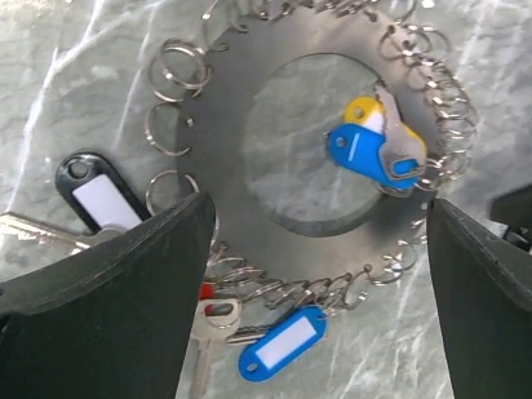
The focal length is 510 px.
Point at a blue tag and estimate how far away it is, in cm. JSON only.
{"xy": [304, 328], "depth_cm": 25.2}
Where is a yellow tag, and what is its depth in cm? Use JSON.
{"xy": [367, 112], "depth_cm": 24.7}
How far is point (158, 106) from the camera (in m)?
0.21
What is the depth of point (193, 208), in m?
0.13
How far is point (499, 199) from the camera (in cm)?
25.0
